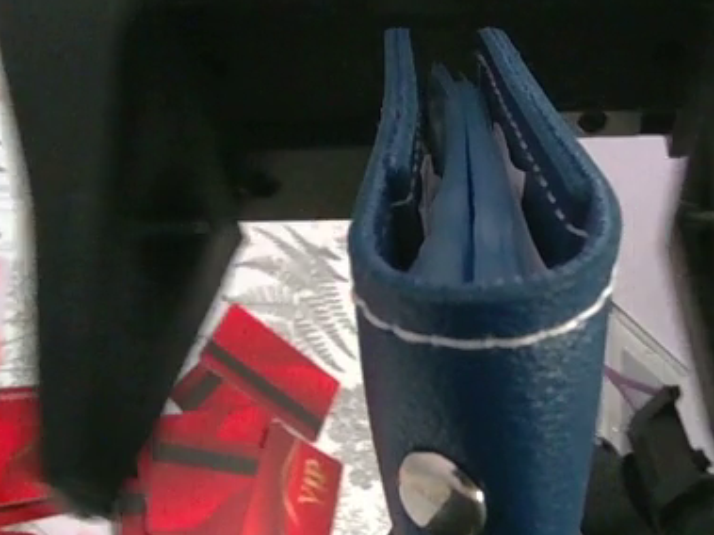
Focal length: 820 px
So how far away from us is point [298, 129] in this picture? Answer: Approximately 6.0 in.
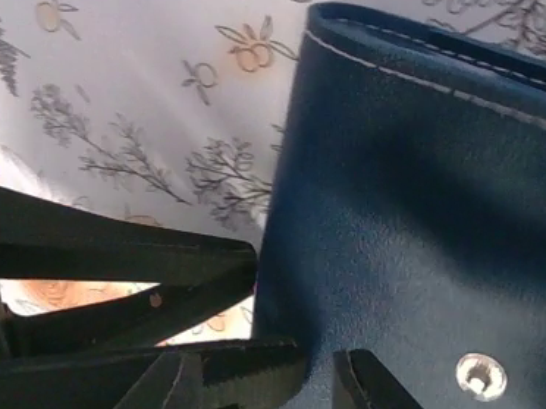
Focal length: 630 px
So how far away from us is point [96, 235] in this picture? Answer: Approximately 5.3 in.
